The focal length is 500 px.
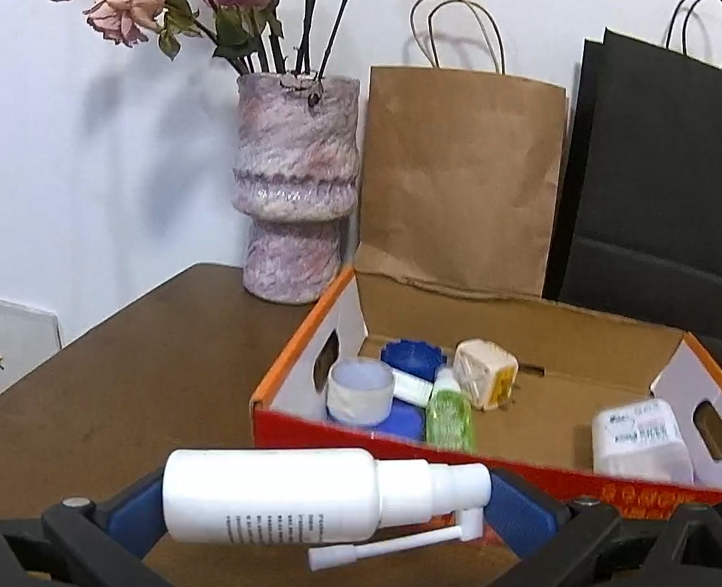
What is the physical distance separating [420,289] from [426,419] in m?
0.145

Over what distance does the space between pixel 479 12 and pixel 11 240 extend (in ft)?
2.811

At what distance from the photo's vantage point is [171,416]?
334 mm

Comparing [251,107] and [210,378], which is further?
[251,107]

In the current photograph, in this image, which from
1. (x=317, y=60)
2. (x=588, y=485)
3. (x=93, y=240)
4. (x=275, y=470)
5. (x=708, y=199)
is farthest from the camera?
(x=93, y=240)

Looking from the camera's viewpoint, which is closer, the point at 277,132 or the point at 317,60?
the point at 277,132

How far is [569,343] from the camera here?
0.426 m

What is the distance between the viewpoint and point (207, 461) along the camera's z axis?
0.119 m

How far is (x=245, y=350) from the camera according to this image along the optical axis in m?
0.432

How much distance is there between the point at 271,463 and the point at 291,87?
39.1 cm

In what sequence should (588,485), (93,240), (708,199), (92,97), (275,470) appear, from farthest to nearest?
(93,240) > (92,97) > (708,199) > (588,485) > (275,470)

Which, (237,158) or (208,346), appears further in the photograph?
(237,158)

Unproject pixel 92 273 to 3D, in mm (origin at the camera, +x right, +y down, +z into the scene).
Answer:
(-441, -42, 737)

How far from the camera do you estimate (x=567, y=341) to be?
0.426 metres

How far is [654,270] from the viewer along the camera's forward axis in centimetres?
41.8

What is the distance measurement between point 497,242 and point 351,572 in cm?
35.5

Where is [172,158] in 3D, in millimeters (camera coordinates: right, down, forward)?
(-255, -192, 632)

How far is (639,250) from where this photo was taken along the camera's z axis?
16.41 inches

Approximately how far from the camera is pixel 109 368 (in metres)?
0.381

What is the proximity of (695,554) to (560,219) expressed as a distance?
1.549 ft

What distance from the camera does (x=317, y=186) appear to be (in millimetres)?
478

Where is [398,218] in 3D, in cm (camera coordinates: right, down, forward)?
(4.0, -8.0, 52.4)

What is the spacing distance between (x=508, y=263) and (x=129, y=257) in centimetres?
54.7
